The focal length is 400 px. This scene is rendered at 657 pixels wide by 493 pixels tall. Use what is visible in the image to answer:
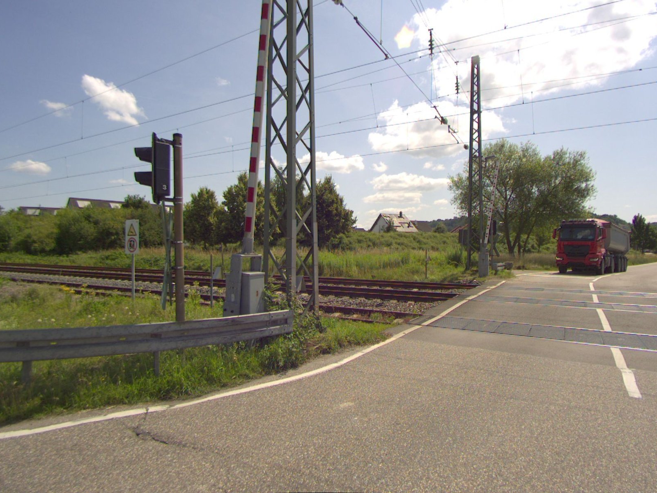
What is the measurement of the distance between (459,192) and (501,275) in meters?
25.1

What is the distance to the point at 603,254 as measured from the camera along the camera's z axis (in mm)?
26933

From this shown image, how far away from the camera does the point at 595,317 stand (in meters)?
9.13

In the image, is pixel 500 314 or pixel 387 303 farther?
pixel 387 303

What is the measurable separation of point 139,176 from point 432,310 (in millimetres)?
7797

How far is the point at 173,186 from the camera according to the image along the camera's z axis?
4.99 metres

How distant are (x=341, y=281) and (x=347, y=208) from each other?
29256 mm

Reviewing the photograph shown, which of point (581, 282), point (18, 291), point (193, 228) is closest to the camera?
point (18, 291)

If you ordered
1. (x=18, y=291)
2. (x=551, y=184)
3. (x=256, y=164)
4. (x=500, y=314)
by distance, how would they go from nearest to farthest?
1. (x=256, y=164)
2. (x=500, y=314)
3. (x=18, y=291)
4. (x=551, y=184)

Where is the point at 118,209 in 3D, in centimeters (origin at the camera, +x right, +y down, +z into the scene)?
(-2802, -477, 5371)

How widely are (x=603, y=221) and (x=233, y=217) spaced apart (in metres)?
31.2

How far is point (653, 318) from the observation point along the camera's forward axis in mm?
9004

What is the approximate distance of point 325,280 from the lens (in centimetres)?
1976

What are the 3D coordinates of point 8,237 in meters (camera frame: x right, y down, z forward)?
(-45.49, -1.19, 57.03)

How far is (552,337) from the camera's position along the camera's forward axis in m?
7.36

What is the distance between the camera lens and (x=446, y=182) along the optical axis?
4594 cm

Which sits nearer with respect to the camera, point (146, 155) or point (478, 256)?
point (146, 155)

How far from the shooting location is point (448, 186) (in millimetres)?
45129

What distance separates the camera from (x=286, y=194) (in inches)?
246

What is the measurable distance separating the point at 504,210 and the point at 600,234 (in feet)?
58.2

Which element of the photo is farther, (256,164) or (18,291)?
(18,291)

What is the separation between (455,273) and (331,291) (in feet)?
26.2

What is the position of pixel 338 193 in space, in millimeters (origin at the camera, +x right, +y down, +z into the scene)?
(1131, -5901, 47227)
